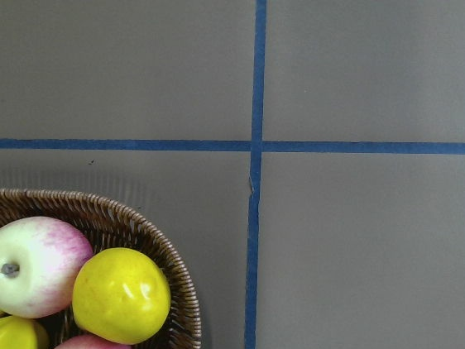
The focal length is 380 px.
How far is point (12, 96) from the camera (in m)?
0.377
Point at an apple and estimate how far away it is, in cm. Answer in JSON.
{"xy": [45, 251], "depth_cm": 29.0}
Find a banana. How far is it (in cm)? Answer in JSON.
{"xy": [25, 342], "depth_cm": 31.2}
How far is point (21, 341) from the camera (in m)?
0.311
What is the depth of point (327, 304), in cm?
34.2
